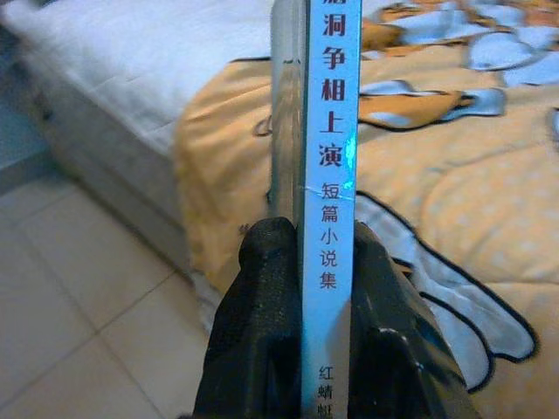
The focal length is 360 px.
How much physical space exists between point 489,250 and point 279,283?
0.321 metres

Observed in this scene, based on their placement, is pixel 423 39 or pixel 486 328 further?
pixel 423 39

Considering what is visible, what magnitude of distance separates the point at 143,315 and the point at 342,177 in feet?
3.070

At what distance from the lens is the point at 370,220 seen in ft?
1.236

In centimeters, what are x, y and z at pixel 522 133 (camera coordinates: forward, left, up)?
(39.8, -26.9, 9.0)

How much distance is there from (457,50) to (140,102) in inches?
20.03

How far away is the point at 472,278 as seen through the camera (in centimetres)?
32.7

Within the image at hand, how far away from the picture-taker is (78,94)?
2.463ft

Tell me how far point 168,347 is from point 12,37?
0.857 metres

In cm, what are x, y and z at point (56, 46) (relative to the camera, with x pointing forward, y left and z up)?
(76.0, 48.8, 35.8)

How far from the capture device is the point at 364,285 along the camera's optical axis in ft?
0.212

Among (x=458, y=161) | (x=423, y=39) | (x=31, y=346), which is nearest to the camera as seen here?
(x=458, y=161)

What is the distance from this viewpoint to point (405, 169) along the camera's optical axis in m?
0.380

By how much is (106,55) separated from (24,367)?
2.393 feet

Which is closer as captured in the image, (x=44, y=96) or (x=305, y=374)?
(x=305, y=374)

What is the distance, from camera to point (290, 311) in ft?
0.199

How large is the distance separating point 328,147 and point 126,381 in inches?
35.84

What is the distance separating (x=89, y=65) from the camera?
70.2cm

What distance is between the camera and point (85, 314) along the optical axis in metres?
0.895

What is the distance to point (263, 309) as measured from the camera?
0.199 ft

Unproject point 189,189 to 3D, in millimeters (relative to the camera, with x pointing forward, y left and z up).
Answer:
(545, 143, 35)

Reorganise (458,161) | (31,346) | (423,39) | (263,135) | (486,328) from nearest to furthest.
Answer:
(486,328) → (458,161) → (263,135) → (423,39) → (31,346)

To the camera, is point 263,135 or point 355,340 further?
point 263,135
